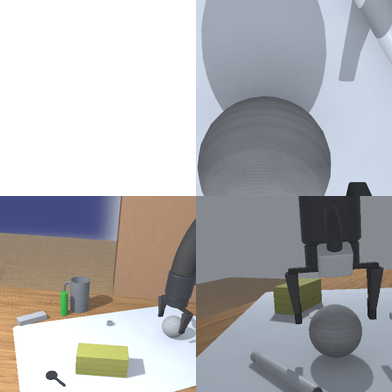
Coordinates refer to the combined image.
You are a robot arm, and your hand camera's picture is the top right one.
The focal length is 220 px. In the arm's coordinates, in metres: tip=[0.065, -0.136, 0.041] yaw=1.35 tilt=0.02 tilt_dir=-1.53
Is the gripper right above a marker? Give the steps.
Marker: at (386, 28)
Going straight down, the gripper lands at: (265, 140)
Gap right in the image ≈ 0.057 m
Gap up in the image ≈ 0.075 m
Image right, in the arm's axes = (cos(yaw), sin(yaw)) = (cos(1.35), sin(1.35)) = (0.219, 0.976)
Image up, in the arm's axes = (-sin(yaw), cos(yaw)) = (-0.976, 0.219)
Move = gap right * image right + gap up * image up = 0.057 * (0.219, 0.976) + 0.075 * (-0.976, 0.219) = (-0.061, 0.072) m
New position = tip + move = (0.065, -0.136) + (-0.061, 0.072) = (0.004, -0.064) m
Length of the move = sqrt((-0.061)^2 + 0.072^2) = 0.094 m
Lined up (within 0.02 m)? 0.094 >= 0.02, so no
